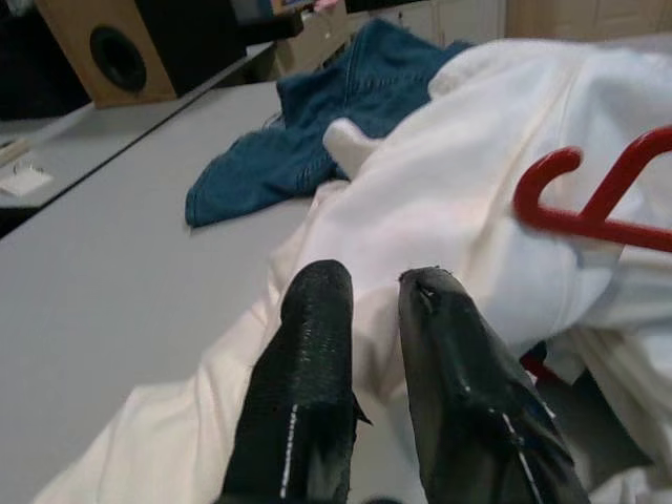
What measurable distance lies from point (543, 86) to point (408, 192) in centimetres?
7.1

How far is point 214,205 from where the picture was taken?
394mm

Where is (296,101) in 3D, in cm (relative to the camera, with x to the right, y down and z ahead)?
(-4.9, -18.3, 51.1)

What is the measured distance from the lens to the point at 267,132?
0.47 meters

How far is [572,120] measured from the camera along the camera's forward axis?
0.15 meters

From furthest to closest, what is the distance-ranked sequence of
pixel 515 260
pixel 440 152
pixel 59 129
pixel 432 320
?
pixel 59 129
pixel 440 152
pixel 515 260
pixel 432 320

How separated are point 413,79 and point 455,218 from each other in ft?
1.09

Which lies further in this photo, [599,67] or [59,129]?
[59,129]

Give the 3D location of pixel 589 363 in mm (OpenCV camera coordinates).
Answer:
(105, 46, 173)

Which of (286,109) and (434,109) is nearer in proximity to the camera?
(434,109)

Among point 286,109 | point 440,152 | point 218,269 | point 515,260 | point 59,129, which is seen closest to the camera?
point 515,260

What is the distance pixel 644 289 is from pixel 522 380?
0.10 meters

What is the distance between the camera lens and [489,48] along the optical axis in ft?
0.82

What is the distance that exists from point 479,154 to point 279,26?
0.99 meters

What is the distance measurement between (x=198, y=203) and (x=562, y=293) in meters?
0.34

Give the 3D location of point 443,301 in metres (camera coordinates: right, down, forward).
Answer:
(0.019, 0.009, 0.076)

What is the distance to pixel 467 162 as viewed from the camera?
0.497ft

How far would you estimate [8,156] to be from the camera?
706 mm

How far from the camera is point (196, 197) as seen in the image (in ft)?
1.31

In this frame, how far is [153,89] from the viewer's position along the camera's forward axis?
782 millimetres

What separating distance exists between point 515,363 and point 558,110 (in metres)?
0.12

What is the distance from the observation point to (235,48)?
2.983 feet

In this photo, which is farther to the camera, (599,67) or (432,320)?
(599,67)
